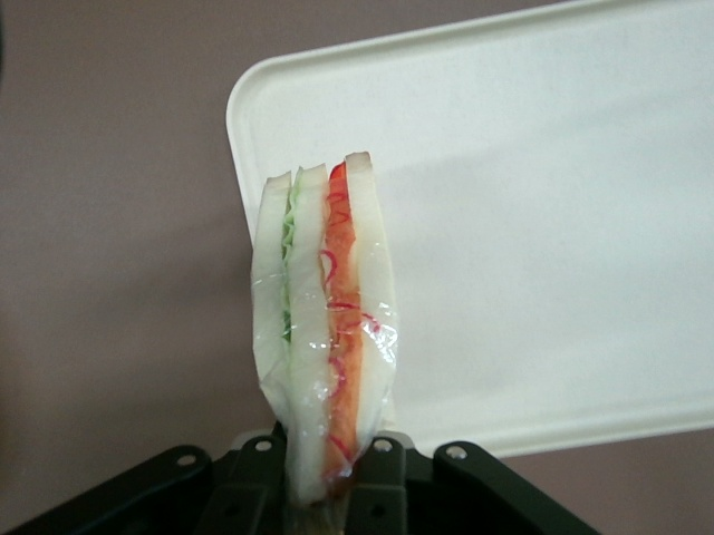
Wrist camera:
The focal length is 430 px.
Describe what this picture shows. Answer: A black gripper holds a plastic-wrapped sandwich with green and orange-red fillings over the edge of a white tray on a brownish surface.
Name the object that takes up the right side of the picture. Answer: It is a white rectangular tray with rounded corners.
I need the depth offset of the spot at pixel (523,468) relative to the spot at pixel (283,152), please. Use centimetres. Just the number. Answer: 4.0
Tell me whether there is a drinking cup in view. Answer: No, there isn't one.
